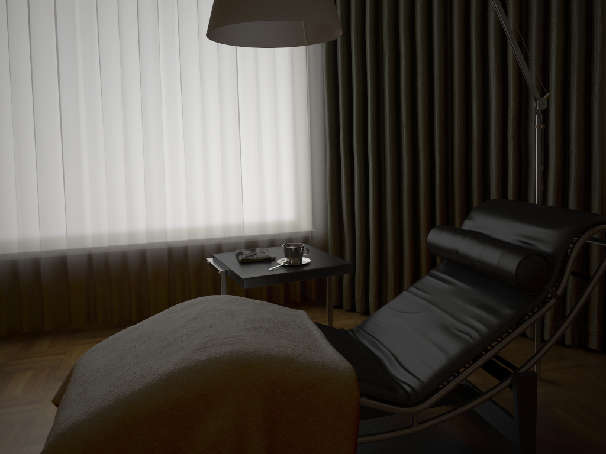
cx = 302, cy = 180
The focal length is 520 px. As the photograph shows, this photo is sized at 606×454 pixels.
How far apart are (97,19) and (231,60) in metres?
0.77

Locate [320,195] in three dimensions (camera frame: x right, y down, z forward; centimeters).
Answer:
(11, 10, 331)

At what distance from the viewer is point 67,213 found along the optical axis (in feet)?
9.56

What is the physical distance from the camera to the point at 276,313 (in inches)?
71.7

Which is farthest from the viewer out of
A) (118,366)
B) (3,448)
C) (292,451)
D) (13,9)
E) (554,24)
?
(13,9)

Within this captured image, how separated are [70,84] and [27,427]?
1730mm

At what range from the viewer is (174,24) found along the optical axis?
302 centimetres

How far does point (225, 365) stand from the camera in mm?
1350

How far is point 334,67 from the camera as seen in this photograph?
316cm

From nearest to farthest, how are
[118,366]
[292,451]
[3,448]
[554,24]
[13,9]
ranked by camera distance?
[292,451] → [118,366] → [3,448] → [554,24] → [13,9]

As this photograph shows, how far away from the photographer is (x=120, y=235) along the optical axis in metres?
3.03

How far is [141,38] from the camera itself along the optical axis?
296 cm

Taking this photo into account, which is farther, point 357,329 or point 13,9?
point 13,9

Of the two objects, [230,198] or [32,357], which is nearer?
[32,357]

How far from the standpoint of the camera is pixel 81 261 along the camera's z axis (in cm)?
296

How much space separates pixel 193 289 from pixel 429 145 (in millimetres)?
1618

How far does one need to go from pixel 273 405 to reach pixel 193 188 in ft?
6.21

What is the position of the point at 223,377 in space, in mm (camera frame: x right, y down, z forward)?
(-202, 505, 1336)

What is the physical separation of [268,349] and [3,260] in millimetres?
2091

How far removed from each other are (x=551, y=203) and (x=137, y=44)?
2.38m

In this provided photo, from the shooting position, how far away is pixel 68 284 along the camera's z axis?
117 inches

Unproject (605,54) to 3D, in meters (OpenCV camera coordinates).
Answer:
(1.41, -0.59, 2.44)

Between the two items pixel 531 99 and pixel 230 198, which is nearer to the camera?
pixel 531 99
